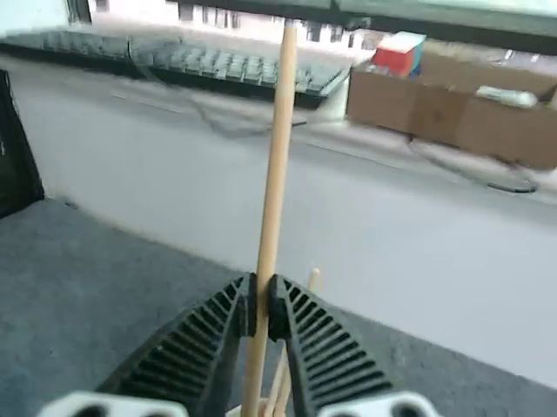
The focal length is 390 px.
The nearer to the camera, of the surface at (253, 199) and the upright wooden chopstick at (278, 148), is the upright wooden chopstick at (278, 148).
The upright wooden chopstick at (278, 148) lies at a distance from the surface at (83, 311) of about 50.0 cm.
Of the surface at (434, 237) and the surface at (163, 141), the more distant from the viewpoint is the surface at (163, 141).
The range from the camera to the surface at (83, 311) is 52.1 cm.
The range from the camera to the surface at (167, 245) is 64.4 cm.
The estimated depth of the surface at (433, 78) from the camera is 43.1 cm.
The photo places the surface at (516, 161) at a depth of 32.2 cm.
